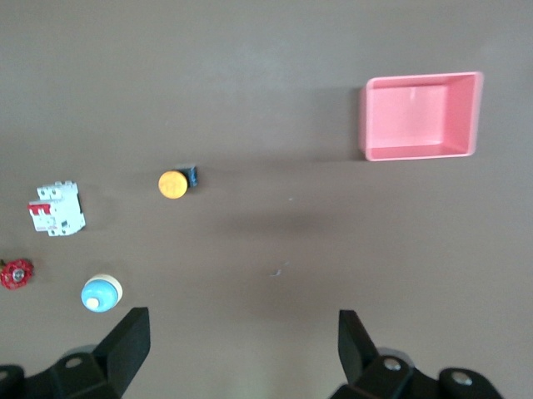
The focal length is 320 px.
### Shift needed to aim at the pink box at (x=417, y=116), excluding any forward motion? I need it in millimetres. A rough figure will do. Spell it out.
two hundred forty-two millimetres to the right, one hundred fifty millimetres up

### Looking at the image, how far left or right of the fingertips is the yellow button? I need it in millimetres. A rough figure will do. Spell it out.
one hundred eighteen millimetres to the left

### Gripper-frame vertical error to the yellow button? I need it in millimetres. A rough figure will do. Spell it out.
fifty-four millimetres up

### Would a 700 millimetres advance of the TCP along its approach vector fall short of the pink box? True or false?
false

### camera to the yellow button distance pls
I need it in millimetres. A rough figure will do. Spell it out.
four hundred forty-four millimetres

